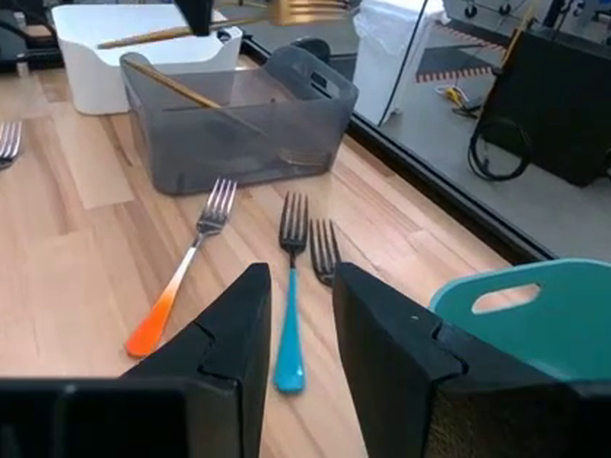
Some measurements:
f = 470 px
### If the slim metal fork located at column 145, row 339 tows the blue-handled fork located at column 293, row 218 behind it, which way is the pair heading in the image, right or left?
left

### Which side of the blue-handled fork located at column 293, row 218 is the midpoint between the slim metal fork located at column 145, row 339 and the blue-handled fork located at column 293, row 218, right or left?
left

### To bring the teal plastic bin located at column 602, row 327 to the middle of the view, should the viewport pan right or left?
right

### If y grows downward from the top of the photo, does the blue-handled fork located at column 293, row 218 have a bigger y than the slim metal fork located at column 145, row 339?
no

